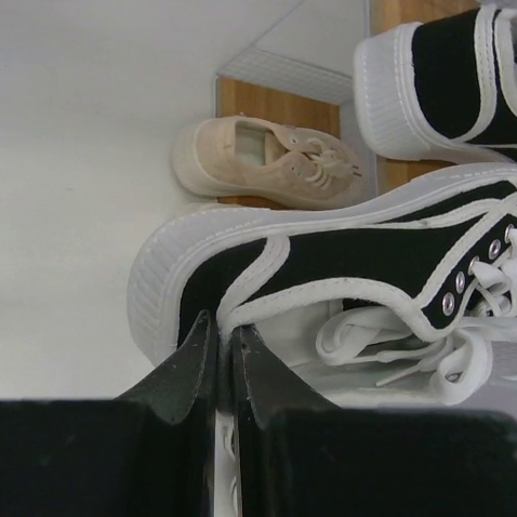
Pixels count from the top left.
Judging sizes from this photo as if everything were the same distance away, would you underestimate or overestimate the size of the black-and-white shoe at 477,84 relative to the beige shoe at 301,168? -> overestimate
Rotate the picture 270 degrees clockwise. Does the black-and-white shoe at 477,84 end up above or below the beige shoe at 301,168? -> above
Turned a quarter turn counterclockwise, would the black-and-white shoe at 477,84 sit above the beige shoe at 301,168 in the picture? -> yes
